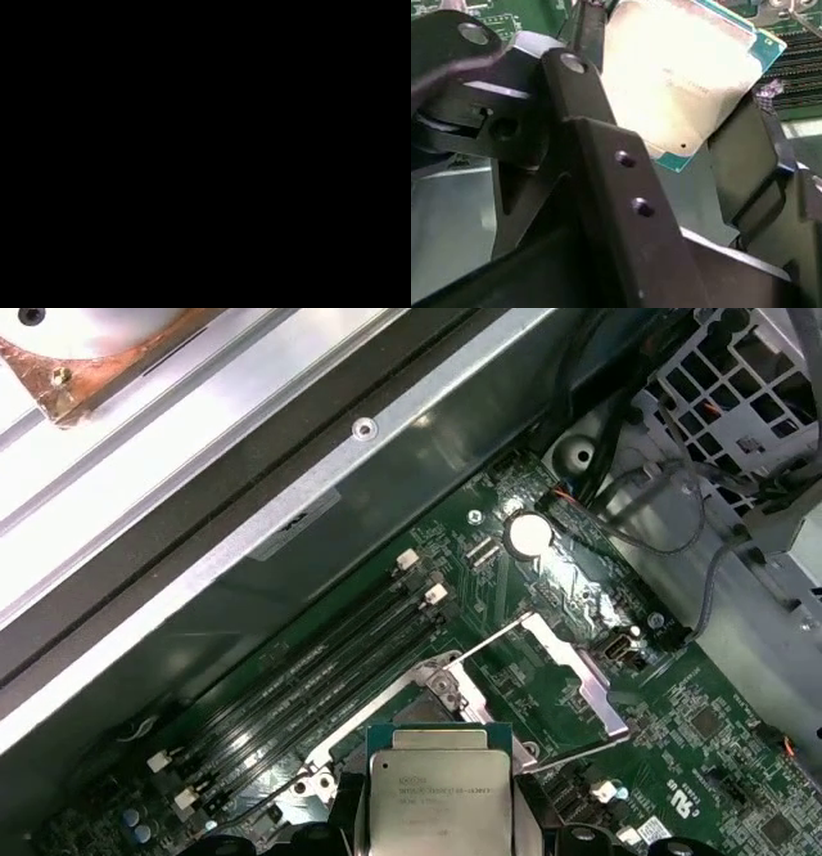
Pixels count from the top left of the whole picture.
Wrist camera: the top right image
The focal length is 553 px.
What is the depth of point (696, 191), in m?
0.247
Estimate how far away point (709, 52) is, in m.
0.142
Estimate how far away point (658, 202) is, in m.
0.080
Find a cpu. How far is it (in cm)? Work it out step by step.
Pixel: (691, 73)
Edge pixels: (609, 5), (730, 111)
Apparent size = sqrt((730 - 609)**2 + (111 - 5)**2) = 161 px
Real size ~ 4.5 cm
Depth = focal length * real size / apparent size = 553 * 4.5 / 161 = 15.5 cm
